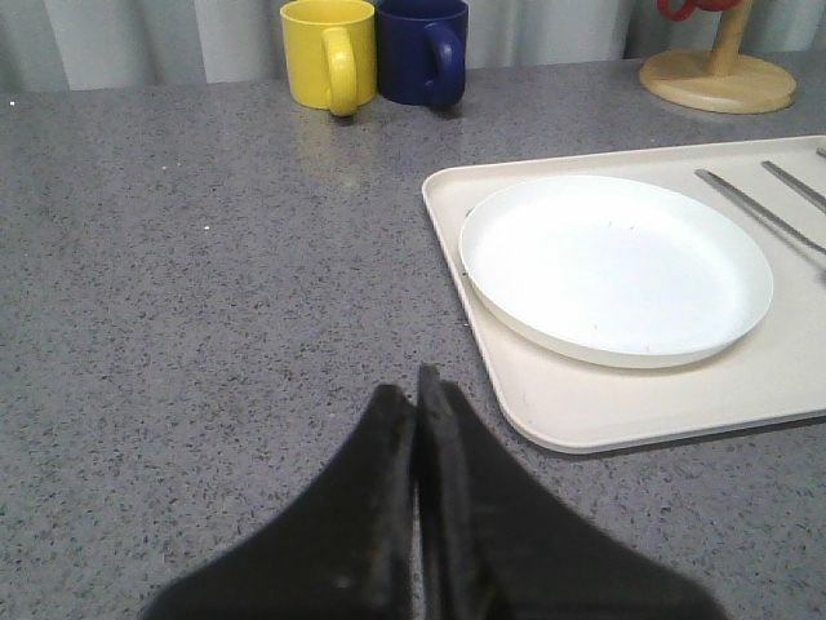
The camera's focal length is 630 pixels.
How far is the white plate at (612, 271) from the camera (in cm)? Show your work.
Real size ≈ 18.2 cm
Opposite edges: (459, 237), (768, 306)
Size in pixels = √((768 − 459)² + (306 − 237)²) = 317 px
Depth = focal length × real size ÷ size in pixels = 630 × 18.2 ÷ 317 = 36.2 cm
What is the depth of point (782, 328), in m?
0.363
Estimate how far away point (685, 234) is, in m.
0.427
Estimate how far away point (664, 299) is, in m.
0.380
